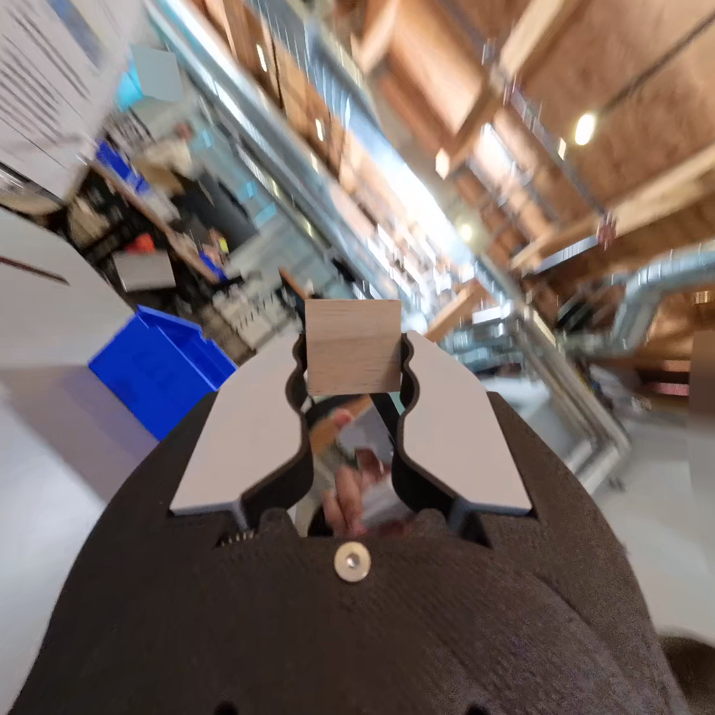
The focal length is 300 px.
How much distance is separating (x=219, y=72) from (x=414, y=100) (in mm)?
3659

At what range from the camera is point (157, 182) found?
7.568 ft

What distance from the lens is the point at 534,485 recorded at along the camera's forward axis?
0.217 ft

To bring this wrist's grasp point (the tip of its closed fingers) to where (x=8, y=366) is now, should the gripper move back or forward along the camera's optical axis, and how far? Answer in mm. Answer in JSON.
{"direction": "forward", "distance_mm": 149}

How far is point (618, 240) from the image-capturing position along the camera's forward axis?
97.54 inches

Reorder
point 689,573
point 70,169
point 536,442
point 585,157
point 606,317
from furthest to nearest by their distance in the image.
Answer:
point 606,317
point 585,157
point 689,573
point 70,169
point 536,442

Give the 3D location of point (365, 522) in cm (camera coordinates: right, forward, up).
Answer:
(0.6, 22.5, -12.4)

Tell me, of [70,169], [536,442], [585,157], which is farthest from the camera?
[585,157]

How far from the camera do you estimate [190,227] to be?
11.761 ft

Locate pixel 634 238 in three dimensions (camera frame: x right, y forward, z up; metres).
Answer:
(2.200, 2.380, 0.947)

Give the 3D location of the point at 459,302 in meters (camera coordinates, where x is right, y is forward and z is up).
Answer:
(1.111, 3.259, 0.601)

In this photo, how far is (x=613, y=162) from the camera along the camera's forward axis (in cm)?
214.8

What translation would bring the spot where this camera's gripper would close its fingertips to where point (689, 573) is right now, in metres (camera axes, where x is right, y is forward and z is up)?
(2.059, 1.713, -1.348)

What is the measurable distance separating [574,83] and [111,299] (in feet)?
9.721

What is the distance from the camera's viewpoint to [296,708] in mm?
37

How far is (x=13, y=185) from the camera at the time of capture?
23.4 cm

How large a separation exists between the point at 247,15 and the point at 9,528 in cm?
633.9

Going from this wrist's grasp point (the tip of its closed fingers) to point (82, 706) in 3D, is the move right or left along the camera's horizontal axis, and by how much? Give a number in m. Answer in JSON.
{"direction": "left", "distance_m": 0.032}

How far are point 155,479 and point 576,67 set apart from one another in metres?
3.064

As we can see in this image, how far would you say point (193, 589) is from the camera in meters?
0.047

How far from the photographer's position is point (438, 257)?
3.181 meters

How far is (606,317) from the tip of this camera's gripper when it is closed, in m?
3.855

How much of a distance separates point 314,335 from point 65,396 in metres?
0.367

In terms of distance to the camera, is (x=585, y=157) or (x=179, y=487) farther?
(x=585, y=157)

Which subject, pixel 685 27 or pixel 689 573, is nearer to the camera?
pixel 685 27

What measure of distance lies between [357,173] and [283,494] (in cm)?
515.9

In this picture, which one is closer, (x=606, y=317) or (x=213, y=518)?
(x=213, y=518)
